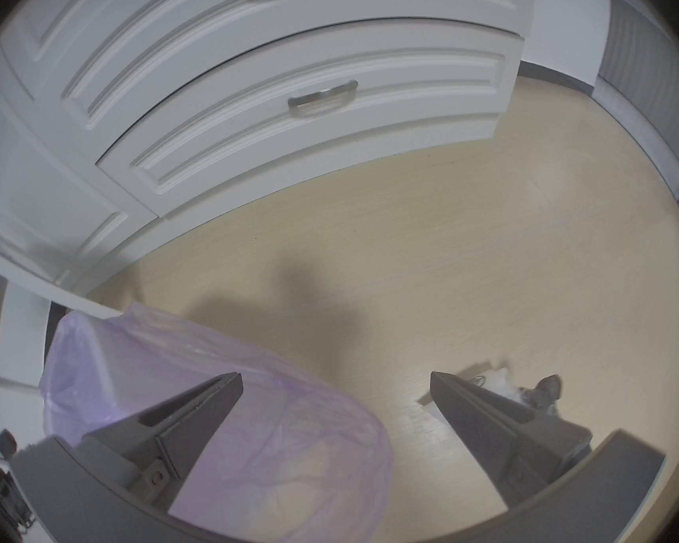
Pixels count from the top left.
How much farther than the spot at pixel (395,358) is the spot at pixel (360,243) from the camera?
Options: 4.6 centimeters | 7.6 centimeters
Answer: 7.6 centimeters
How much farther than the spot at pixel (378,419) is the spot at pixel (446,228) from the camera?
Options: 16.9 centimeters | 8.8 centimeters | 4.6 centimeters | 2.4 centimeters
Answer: 8.8 centimeters
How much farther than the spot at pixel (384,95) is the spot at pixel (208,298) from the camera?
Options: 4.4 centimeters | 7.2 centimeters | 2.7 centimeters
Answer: 7.2 centimeters
